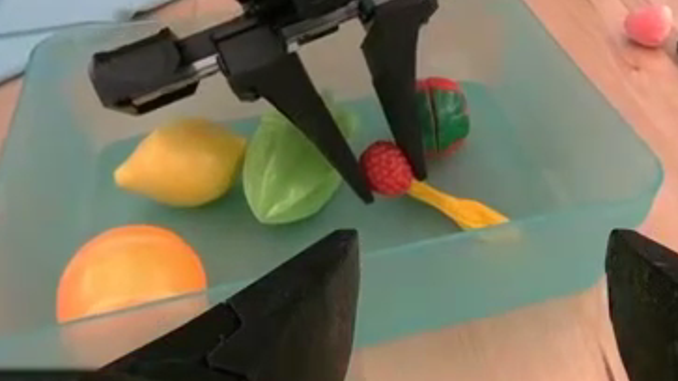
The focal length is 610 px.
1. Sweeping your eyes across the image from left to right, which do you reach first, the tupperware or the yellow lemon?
the yellow lemon
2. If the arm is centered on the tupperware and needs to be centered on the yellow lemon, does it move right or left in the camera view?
left
